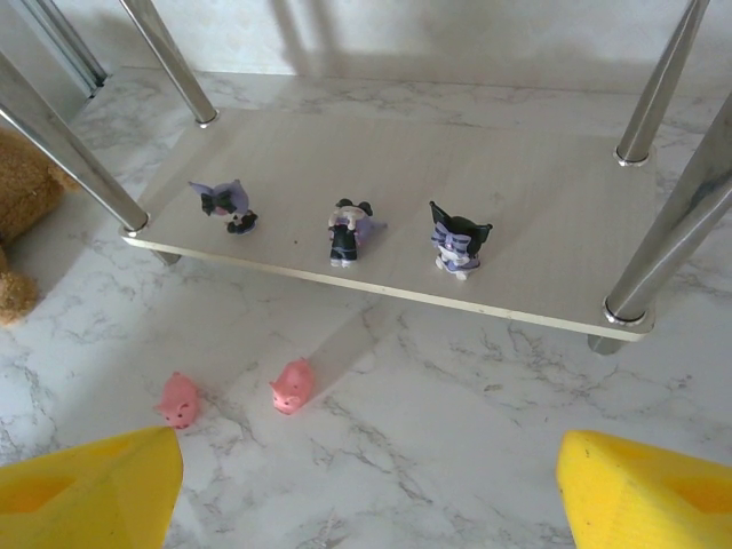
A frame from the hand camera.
<question>How far does the point at (265, 284) lie from the point of view of this shot? In cm, please.</question>
<answer>48.2 centimeters</answer>
<question>Camera-to-point at (561, 390) range? In cm, please.</question>
<answer>37.7 centimeters</answer>
<question>Next, the distance between the marble table at (480, 445) and the point at (561, 390). In cm, please.</question>
<answer>8.2 centimeters</answer>
<question>What is the depth value of the point at (431, 366)? In cm, please.</question>
<answer>40.6 centimeters</answer>
